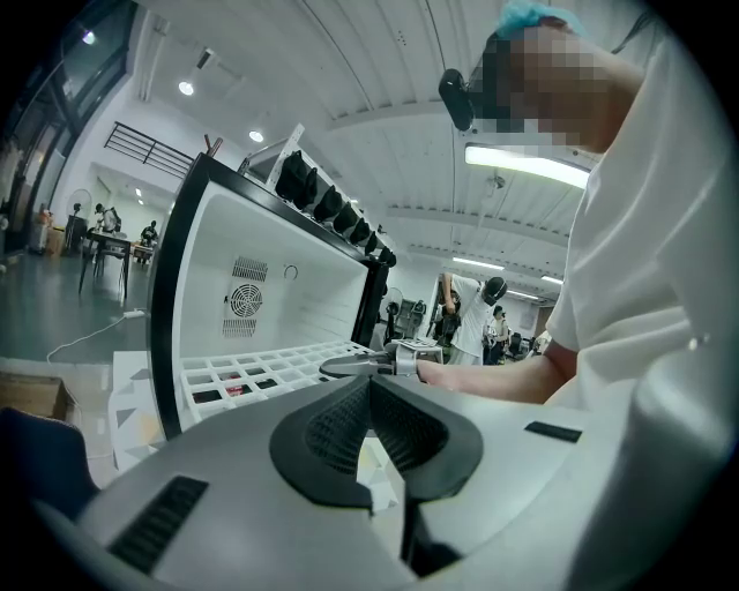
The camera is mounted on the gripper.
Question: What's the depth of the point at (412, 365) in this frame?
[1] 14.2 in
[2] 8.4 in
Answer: [2] 8.4 in

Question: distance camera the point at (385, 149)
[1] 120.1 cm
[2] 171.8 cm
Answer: [2] 171.8 cm

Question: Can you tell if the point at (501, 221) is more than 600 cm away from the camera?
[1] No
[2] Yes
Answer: [1] No

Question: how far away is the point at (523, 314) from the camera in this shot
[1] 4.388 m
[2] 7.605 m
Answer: [1] 4.388 m

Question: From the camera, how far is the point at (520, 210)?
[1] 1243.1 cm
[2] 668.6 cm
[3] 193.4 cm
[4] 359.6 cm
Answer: [3] 193.4 cm

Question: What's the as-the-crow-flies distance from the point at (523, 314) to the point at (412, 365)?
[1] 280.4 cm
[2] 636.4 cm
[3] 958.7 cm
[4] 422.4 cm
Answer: [2] 636.4 cm

